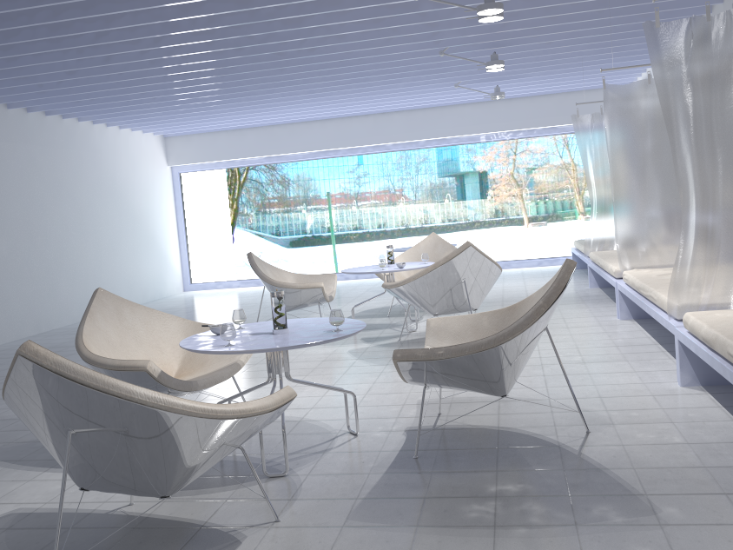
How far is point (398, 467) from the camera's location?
3.10 meters

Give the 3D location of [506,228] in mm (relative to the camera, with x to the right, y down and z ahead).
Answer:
(2355, -774, 12953)

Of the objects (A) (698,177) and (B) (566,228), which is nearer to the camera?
(A) (698,177)

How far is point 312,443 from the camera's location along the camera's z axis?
11.6 ft

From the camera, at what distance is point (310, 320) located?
3.72 metres

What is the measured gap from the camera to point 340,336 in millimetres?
3148

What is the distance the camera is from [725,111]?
12.7ft

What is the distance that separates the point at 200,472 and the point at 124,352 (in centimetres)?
167

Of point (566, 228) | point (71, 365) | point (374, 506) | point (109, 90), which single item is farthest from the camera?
point (566, 228)

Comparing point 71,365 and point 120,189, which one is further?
point 120,189

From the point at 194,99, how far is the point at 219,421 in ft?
23.9

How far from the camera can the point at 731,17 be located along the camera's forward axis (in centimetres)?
380

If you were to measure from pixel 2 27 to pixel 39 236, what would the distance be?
3.93 meters

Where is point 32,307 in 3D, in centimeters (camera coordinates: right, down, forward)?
(-366, 35, 842)

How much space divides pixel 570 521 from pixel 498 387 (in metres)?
0.80

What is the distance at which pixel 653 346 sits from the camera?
503cm

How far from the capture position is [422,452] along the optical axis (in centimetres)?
327

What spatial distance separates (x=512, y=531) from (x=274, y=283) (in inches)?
171

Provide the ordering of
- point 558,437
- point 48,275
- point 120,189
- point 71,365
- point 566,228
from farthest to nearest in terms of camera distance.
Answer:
point 566,228
point 120,189
point 48,275
point 558,437
point 71,365

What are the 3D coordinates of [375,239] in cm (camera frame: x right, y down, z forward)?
(16, -62, 1337)

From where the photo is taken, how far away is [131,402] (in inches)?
84.5

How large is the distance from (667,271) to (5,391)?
15.5 feet
